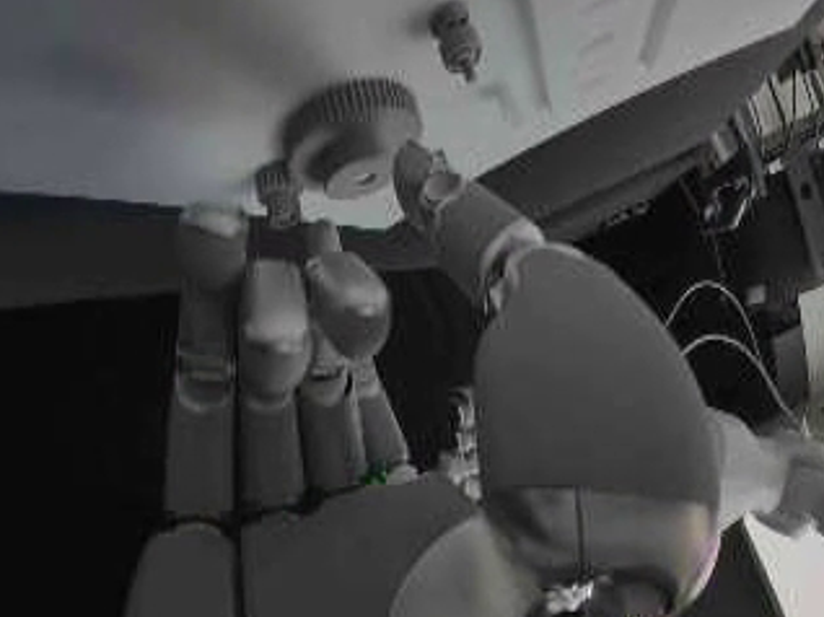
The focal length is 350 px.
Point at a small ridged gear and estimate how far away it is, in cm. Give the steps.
Location: (348, 136)
Opposite edges: (287, 155), (420, 122)
Size in pixels = sqrt((420 - 287)^2 + (155 - 122)^2) = 137 px
Actual size ≈ 5.5 cm
Distance from the camera = focal length * actual size / size in pixels = 350 * 5.5 / 137 = 14.1 cm
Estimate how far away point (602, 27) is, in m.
0.12
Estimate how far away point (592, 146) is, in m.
0.33
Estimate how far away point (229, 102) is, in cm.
10.2
